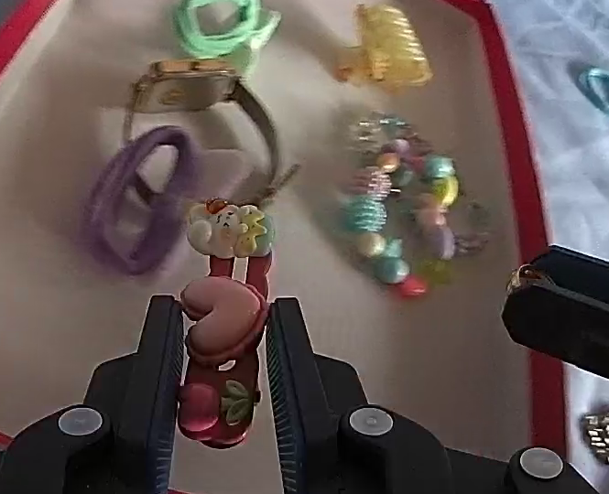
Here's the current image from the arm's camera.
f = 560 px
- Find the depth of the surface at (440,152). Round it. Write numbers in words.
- Twenty-five centimetres.
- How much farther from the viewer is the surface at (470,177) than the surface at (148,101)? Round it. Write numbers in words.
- Six centimetres.
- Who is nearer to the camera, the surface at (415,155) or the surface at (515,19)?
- The surface at (415,155).
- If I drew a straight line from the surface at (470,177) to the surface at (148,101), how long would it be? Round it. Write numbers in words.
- Fifteen centimetres.
